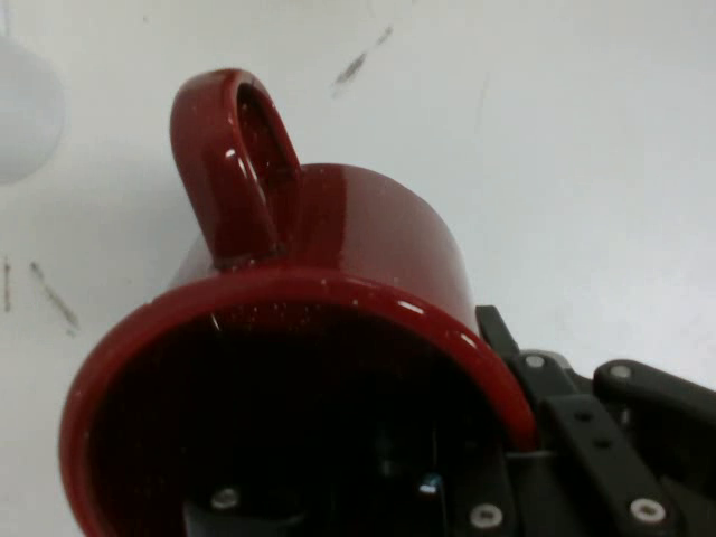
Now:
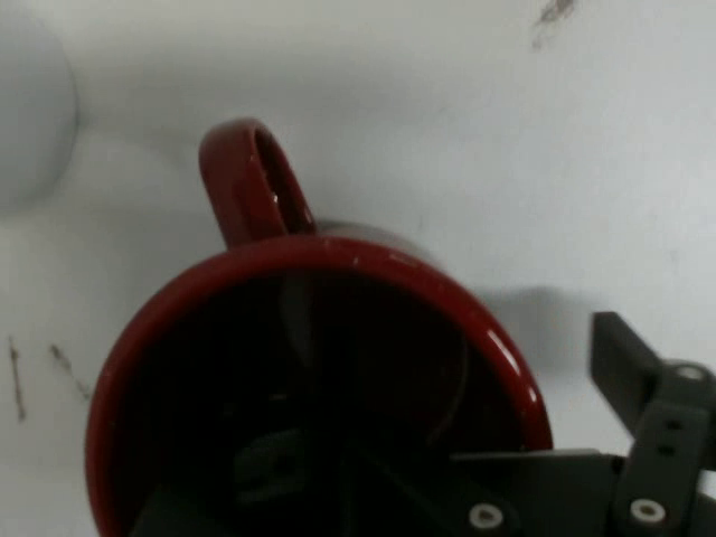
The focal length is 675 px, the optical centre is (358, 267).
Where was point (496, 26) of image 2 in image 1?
[311, 80]
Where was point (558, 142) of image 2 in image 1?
[347, 148]
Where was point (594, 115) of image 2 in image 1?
[367, 133]
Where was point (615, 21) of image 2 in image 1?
[378, 81]
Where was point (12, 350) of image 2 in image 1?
[6, 265]
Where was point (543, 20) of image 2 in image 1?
[338, 79]
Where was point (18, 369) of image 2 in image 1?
[8, 277]
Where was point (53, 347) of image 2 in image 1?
[32, 263]
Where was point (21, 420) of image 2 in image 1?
[6, 311]
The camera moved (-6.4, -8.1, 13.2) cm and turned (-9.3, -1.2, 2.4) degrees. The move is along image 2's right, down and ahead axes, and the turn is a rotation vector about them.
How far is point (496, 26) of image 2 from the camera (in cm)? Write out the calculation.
In image 1: (311, 80)
Lens distortion: small
With the camera's turn undone = (311, 80) rotated by (9.3, 1.2, -2.4) degrees = (312, -42)
Shift in x = 312 − 496 = -184 px
Pixels from centre = 312 − 358 = -46 px
Depth = (focal length × move right − pixels from centre × move ahead) ÷ shift = (675 × (-6.4) − (-46) × 13.2) ÷ (-184) = (-4320 − (-607.2)) ÷ (-184) = -3712.8 ÷ (-184) = 20.2 cm
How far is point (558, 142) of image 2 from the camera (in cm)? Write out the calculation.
In image 1: (347, 148)
Lens distortion: small
With the camera's turn undone = (347, 148) rotated by (9.3, 1.2, -2.4) degrees = (353, 31)
Shift in x = 353 − 558 = -205 px
Pixels from centre = 353 − 358 = -5 px
Depth = (focal length × move right − pixels from centre × move ahead) ÷ shift = (675 × (-6.4) − (-5) × 13.2) ÷ (-205) = (-4320 − (-66)) ÷ (-205) = -4254 ÷ (-205) = 20.8 cm
